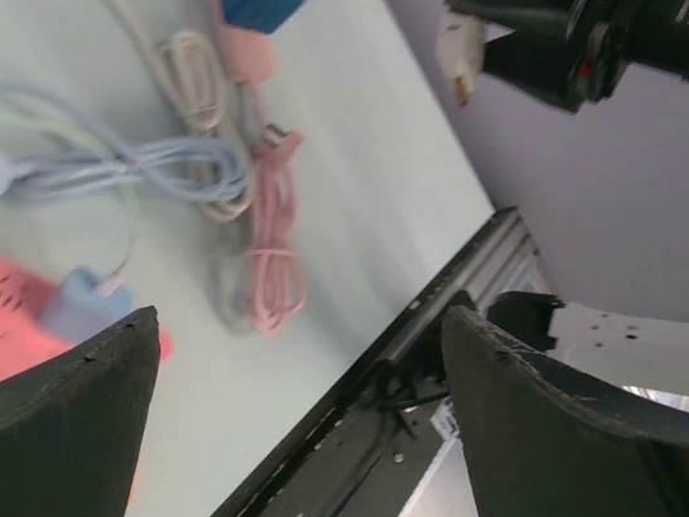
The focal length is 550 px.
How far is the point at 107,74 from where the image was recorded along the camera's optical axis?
44.4 cm

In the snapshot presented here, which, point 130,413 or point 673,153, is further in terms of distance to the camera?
point 673,153

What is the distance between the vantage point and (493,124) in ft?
2.61

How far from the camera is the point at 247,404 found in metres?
0.47

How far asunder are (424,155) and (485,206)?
0.437ft

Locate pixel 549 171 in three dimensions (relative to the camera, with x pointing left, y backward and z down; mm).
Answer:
(-287, -788, -123)

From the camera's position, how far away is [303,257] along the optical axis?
21.49 inches

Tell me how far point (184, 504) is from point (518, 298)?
1.174 feet

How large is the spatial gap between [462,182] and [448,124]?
94 millimetres

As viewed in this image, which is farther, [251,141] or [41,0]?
[251,141]

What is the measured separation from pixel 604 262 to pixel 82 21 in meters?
0.73

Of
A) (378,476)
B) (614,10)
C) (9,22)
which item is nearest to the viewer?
(614,10)

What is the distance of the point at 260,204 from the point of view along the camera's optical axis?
48.1 cm

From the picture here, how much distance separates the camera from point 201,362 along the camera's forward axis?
1.467ft

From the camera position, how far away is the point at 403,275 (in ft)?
2.11

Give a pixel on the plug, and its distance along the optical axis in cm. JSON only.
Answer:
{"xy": [459, 50], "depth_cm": 35.2}

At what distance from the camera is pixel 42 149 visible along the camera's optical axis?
394 mm

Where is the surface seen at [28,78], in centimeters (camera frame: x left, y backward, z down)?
(24.2, -39.9, -13.8)
